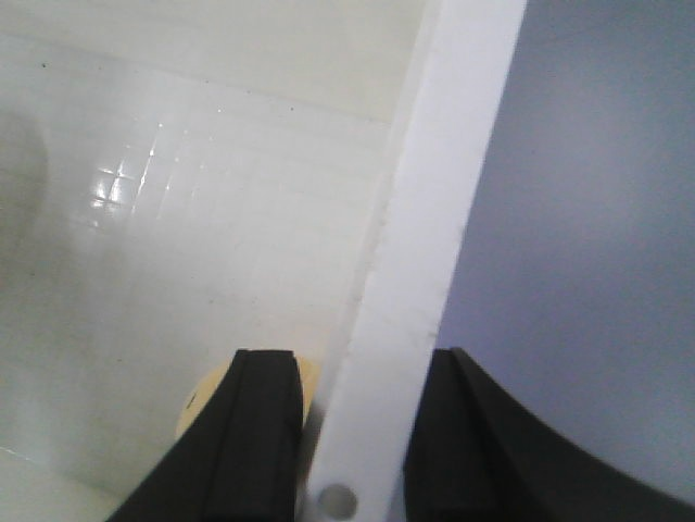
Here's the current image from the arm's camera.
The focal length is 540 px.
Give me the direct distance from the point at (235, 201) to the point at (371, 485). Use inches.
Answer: 10.6
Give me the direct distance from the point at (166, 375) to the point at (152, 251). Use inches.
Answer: 3.0
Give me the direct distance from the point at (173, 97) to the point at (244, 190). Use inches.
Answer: 3.1
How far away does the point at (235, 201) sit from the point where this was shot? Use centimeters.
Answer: 33.1
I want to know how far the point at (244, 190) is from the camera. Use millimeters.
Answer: 331
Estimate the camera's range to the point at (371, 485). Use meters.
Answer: 0.078
